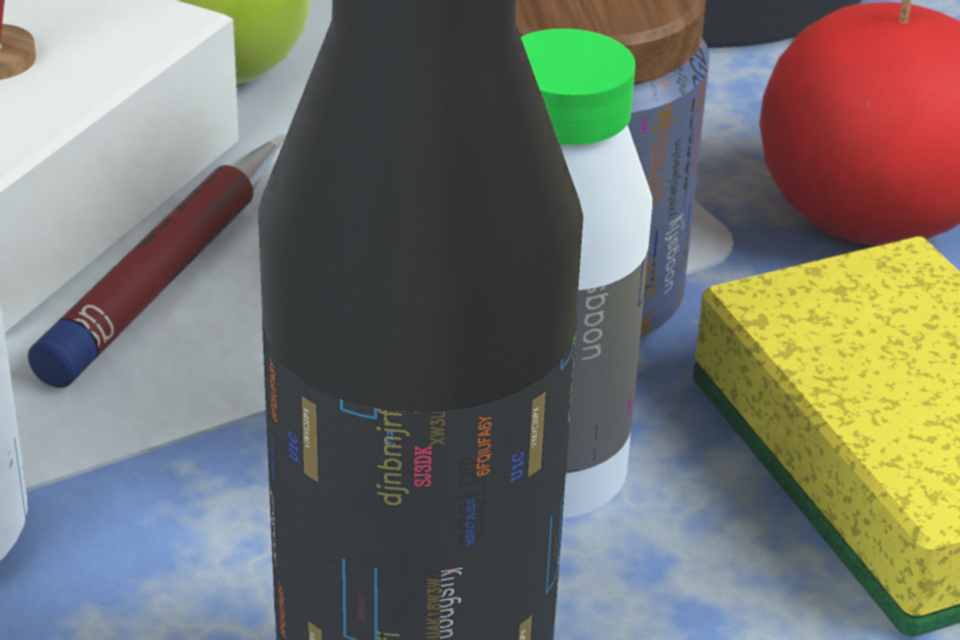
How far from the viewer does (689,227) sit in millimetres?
567

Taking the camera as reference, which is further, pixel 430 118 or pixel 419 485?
pixel 419 485

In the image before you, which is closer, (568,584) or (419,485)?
(419,485)

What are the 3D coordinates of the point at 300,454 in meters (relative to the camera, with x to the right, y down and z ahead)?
(-0.034, 0.025, 0.387)

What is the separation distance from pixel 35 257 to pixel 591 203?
0.18 meters

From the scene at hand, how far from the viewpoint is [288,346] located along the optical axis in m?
0.37

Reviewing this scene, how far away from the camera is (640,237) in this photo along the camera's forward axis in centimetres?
47.9

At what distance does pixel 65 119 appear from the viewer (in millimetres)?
573

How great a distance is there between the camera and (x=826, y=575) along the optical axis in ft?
1.65

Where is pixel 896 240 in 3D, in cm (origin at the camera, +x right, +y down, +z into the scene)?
(12.2, -2.3, 60.0)

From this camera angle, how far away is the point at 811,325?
1.752 ft

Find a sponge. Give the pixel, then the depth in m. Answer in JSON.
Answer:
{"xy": [854, 410], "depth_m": 0.506}

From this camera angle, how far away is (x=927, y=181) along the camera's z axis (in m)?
0.58

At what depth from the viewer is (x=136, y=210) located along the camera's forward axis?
61.0 cm

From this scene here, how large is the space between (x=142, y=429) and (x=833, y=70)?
0.715ft

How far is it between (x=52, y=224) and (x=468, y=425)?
236mm

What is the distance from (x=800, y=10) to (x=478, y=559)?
37.0 centimetres
